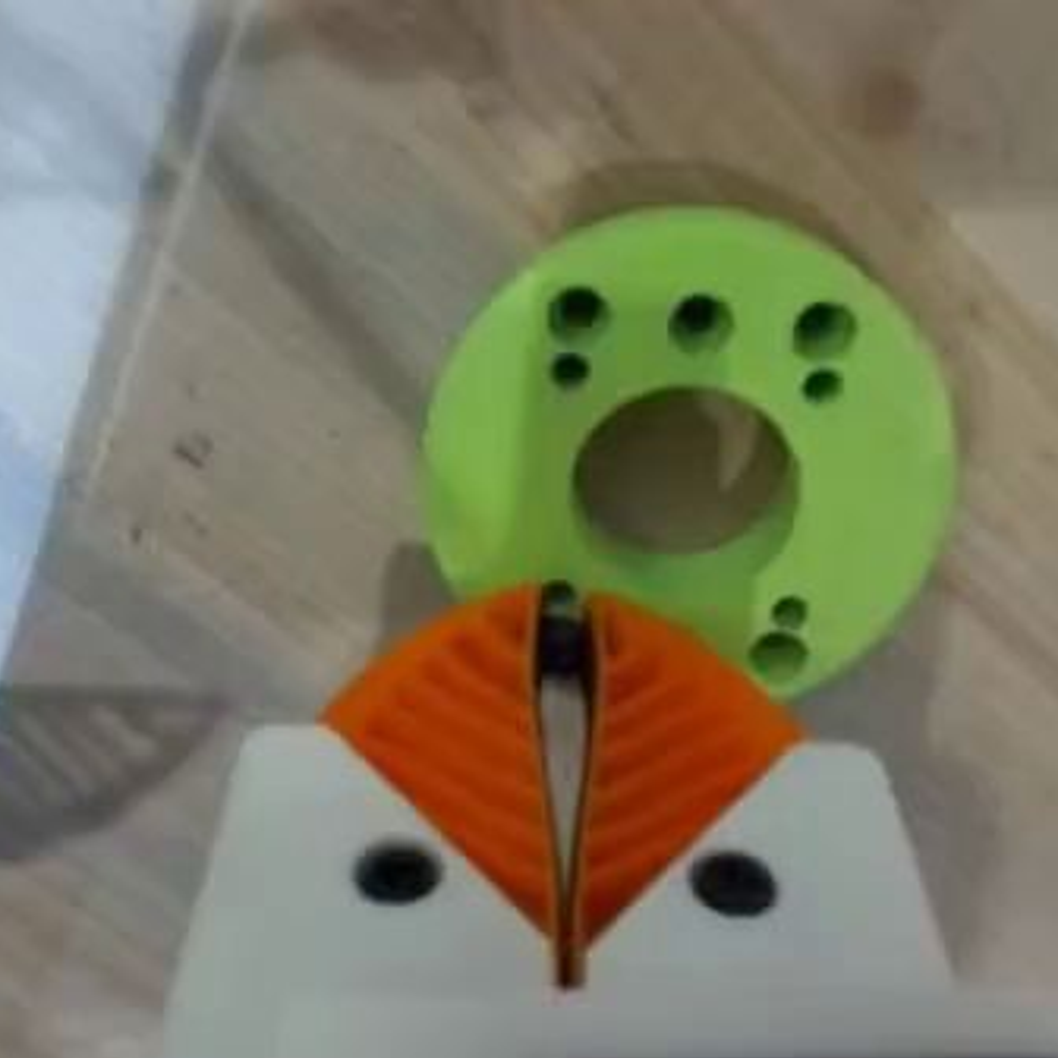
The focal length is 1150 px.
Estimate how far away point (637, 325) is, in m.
0.186
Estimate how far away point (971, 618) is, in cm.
22.1
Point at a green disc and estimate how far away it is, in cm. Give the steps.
Position in the image: (688, 297)
Edges: (456, 358), (946, 512)
Size in the image = √((946 - 456)² + (512 - 358)²) = 514 px
True size ≈ 8.6 cm
Depth = focal length · true size / size in the image = 1150 · 8.6 / 514 = 19.2 cm
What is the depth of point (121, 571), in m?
0.227
